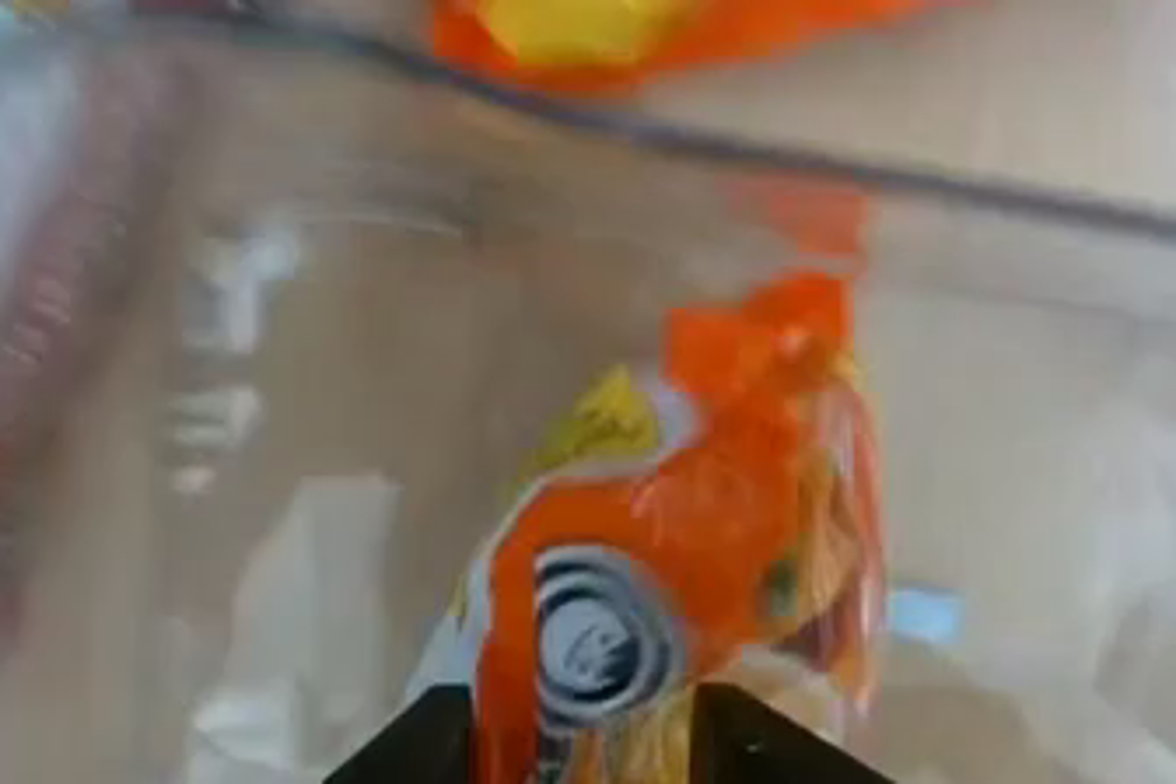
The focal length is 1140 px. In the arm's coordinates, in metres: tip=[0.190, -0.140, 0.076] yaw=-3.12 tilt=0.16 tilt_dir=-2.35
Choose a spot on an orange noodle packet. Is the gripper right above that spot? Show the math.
Orange noodle packet: pixel (652, 572)
Spot straight below the gripper: (577, 727)
Offset right in the image ≈ 0.007 m
Offset up in the image ≈ 0.015 m
Image right, in the arm's axes = (cos(yaw), sin(yaw)) = (cos(-3.12), sin(-3.12)) = (-1.000, -0.022)
Image up, in the arm's axes = (-sin(yaw), cos(yaw)) = (0.022, -1.000)
Move = offset right × image right + offset up × image up = 0.007 × (-1.000, -0.022) + 0.015 × (0.022, -1.000) = (-0.007, -0.015) m
Goal = tip + move = (0.190, -0.140) + (-0.007, -0.015) = (0.183, -0.155) m
Length of the move = √((-0.007)² + (-0.015)²) = 0.017 m
Lined up (within 0.02 m)? 0.017 < 0.02, so yes
